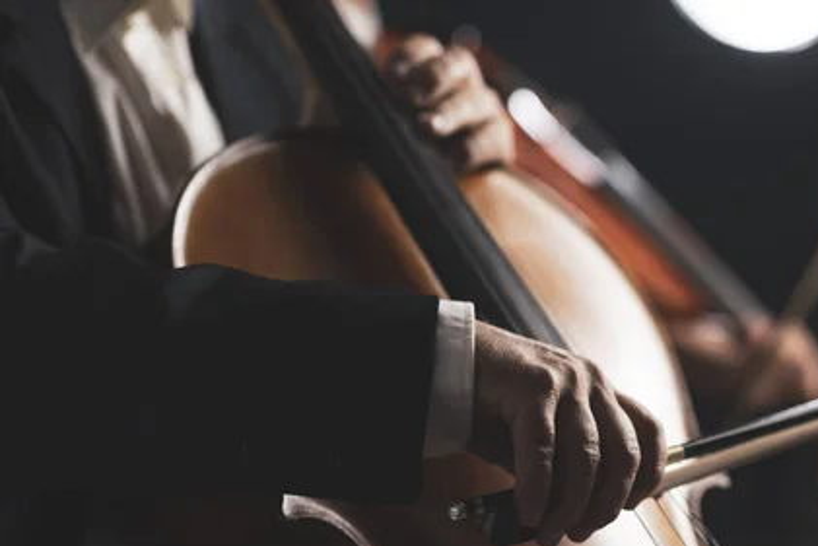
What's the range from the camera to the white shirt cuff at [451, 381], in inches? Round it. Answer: About 38 in.
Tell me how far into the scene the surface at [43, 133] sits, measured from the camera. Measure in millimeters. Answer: About 1148 mm.
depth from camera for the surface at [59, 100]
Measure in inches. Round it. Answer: About 46 in.
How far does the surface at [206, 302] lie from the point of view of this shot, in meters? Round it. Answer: About 0.97 m.
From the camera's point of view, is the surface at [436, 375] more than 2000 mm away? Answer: No.
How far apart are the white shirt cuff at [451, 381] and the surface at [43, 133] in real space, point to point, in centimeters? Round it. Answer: About 34 cm.
